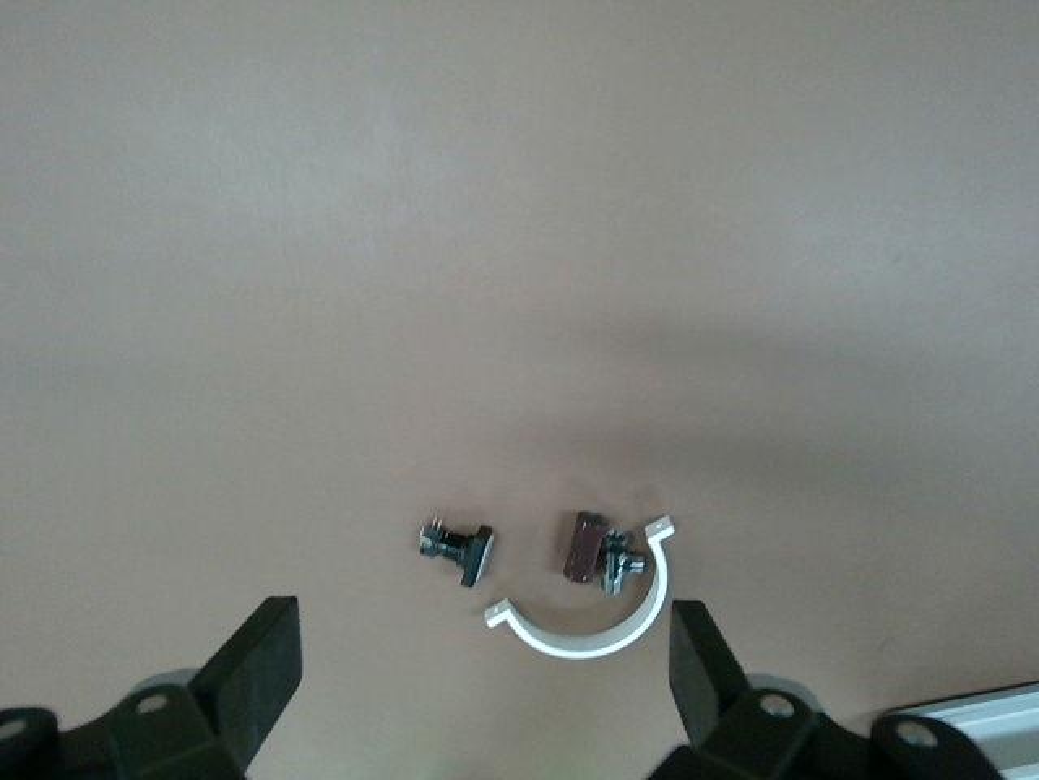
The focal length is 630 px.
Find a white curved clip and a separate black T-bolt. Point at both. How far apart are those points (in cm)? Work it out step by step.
White curved clip: at (598, 645), depth ≈ 61.0 cm
Separate black T-bolt: at (458, 548), depth ≈ 58.1 cm
Gap in the image plane ≈ 16.7 cm
Depth gap = 61.0 − 58.1 = 2.9 cm
Distance = √(gap in the image plane² + depth gap²) = √(16.7² + 2.9²) = 16.9 cm
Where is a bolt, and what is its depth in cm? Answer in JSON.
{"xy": [616, 564], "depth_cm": 58.9}
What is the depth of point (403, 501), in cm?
59.0
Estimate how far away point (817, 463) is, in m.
0.589
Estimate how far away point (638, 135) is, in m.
0.519
